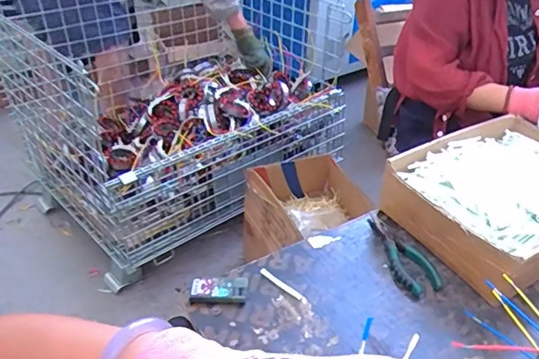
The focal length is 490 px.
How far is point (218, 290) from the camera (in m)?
0.599
